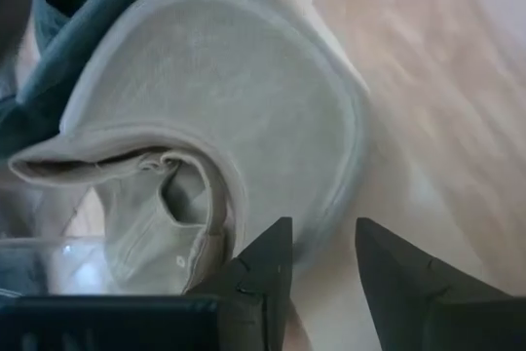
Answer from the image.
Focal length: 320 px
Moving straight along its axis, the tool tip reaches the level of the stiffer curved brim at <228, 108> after 6.6cm.
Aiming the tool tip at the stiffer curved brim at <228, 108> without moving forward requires 4.5cm to the left and 3.4cm up.
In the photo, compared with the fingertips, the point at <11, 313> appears lower.
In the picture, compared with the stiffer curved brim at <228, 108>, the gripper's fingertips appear lower.
